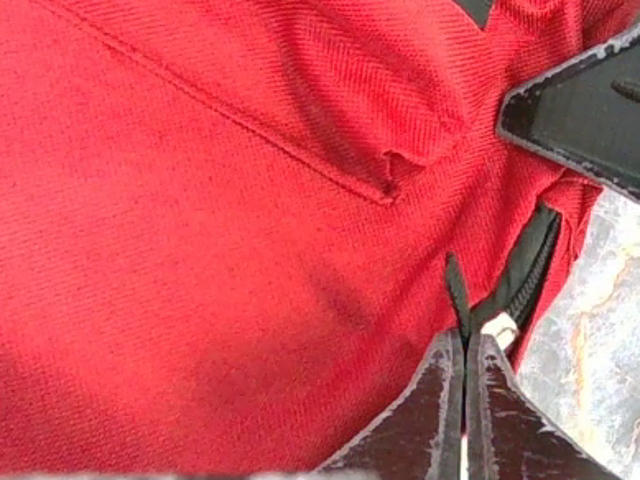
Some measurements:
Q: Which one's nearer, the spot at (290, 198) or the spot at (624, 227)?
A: the spot at (290, 198)
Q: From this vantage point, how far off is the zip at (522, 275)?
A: roughly 17.1 centimetres
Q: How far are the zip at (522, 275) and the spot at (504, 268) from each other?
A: roughly 0.7 centimetres
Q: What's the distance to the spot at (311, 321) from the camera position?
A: roughly 17.9 centimetres
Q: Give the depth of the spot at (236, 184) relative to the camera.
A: roughly 17.7 centimetres
